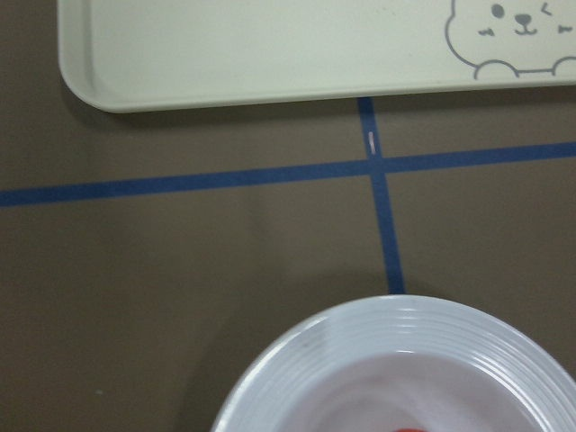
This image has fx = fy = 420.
distance from camera to the tray at pixel x=226, y=54: 27 cm.
Distance (the tray at pixel x=226, y=54, the surface at x=508, y=241): 22 cm.
lens-to-surface at x=508, y=241 distance: 26 cm.
